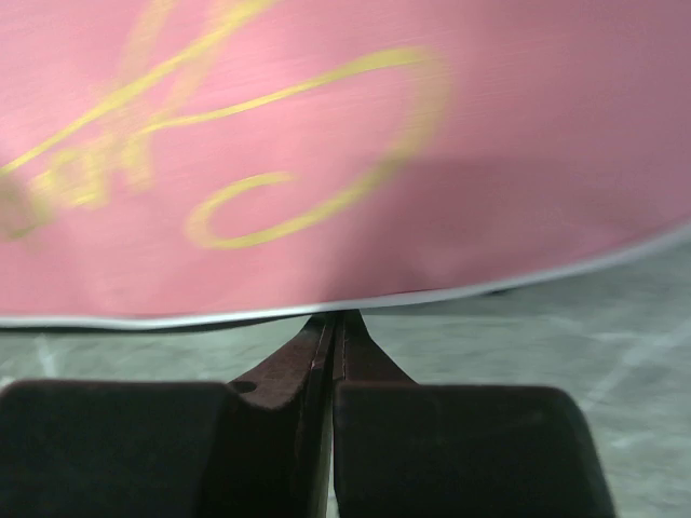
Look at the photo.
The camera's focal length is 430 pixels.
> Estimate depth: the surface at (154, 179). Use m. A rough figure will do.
0.13m.
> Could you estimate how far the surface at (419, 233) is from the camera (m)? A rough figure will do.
0.11m.
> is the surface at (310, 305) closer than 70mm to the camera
No.
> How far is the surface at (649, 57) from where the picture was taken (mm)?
89mm.
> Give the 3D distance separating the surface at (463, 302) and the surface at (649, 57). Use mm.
85mm.
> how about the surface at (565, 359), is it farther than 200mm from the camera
No.
